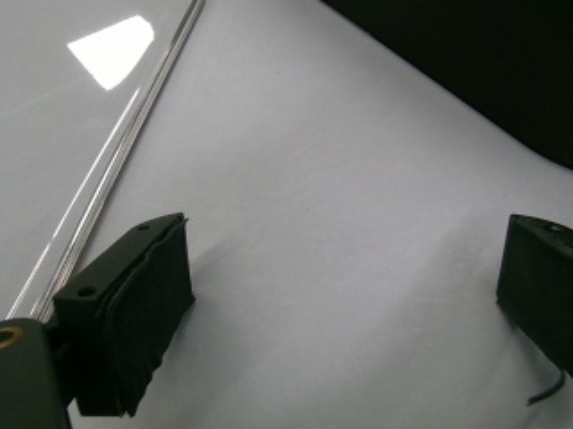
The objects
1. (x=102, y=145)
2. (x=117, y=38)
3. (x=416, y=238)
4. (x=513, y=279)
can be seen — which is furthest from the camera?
(x=117, y=38)

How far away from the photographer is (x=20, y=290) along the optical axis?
107 mm

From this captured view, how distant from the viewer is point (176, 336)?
9.9 cm

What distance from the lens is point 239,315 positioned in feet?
0.33

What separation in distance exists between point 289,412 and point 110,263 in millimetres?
52

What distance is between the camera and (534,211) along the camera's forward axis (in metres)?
0.11

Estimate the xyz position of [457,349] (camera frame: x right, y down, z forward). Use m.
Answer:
(0.042, 0.033, 0.093)

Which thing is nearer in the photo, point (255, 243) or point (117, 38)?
point (255, 243)

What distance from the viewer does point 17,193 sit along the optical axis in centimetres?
12.2

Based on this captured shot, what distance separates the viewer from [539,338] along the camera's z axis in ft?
0.24

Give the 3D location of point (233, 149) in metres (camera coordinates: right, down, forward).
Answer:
(-0.017, -0.021, 0.125)

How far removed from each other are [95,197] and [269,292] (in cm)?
6.1

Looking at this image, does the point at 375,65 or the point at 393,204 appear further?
the point at 375,65

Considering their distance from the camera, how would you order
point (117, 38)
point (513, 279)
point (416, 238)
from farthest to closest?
1. point (117, 38)
2. point (416, 238)
3. point (513, 279)

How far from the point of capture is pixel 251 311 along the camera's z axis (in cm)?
10.0

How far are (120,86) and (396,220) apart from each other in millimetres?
106

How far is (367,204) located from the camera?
11.3cm

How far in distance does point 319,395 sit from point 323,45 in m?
0.12

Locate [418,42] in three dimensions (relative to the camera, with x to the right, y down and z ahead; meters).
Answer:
(0.045, -0.059, 0.129)

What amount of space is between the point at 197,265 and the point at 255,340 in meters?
0.03

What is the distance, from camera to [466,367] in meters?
0.09
